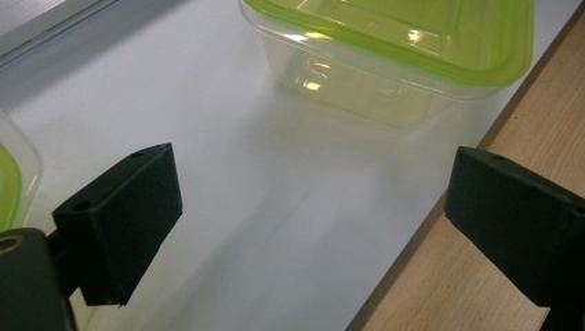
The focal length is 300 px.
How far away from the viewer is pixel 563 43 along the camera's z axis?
0.637 feet

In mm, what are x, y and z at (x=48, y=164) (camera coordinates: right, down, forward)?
(-124, 0, 151)

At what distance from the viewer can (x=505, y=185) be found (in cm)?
7.4

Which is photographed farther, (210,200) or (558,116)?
(558,116)

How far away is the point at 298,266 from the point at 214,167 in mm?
62

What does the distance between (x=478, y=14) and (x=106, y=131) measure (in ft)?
0.758

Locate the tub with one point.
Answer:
(399, 55)

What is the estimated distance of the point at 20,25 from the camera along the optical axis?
0.183m

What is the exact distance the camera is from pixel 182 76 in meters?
0.176

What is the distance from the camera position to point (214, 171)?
14.4 cm

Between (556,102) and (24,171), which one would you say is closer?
(24,171)

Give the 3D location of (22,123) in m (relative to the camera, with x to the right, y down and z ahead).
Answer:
(-0.150, -0.024, 0.165)

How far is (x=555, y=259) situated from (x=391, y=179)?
76 millimetres

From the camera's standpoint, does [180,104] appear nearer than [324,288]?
No

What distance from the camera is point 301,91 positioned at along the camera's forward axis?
0.543 feet

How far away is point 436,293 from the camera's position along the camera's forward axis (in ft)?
0.421

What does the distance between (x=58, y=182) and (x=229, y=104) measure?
92mm

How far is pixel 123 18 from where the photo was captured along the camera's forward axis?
206mm
